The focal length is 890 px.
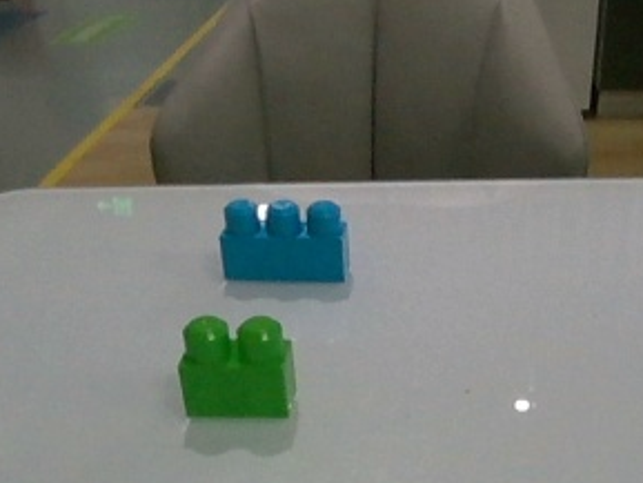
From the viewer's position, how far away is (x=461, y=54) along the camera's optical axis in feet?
3.290

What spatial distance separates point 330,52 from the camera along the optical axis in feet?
3.404

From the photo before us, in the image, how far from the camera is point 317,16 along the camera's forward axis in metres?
1.038

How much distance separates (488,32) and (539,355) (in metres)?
0.504

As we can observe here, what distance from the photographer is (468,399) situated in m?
0.558

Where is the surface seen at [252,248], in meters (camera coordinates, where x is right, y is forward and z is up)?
(-0.053, 0.720, -0.006)

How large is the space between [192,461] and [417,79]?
0.618 meters

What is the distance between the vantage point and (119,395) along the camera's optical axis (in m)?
0.590

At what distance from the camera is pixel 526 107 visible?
960mm

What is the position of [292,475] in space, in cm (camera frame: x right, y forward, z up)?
(-1.6, 50.1, -13.3)

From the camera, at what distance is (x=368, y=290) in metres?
0.700

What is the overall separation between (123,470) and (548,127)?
0.615 m

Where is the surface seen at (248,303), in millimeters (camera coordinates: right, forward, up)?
(-55, 695, -49)

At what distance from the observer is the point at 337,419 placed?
54.7cm

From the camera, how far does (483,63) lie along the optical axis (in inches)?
39.07
